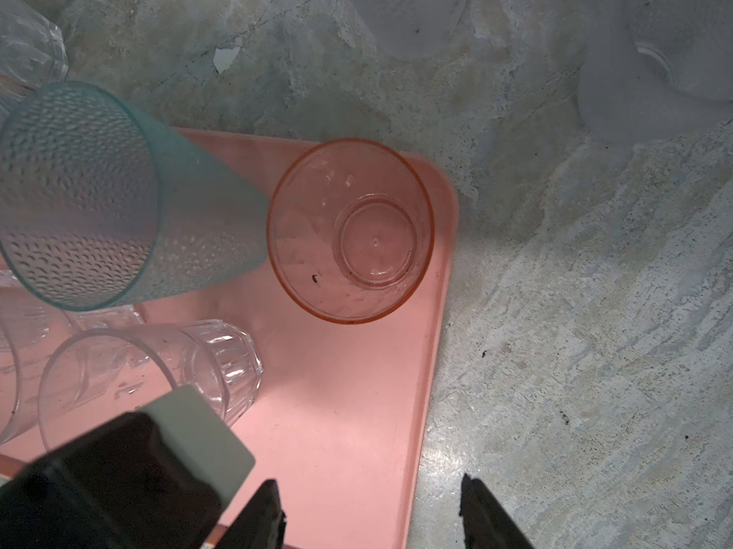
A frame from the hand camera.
Suppose you drive the end effector forward by 6 centimetres. Would you still come up short of the salmon-pink tray seen at <332, 427>? (yes/no)
Yes.
Find the left/right offset of the salmon-pink tray seen at <332, 427> relative to the tips of the gripper. Report lengths in cm. Just the number. Use signs: + is left.
2.3
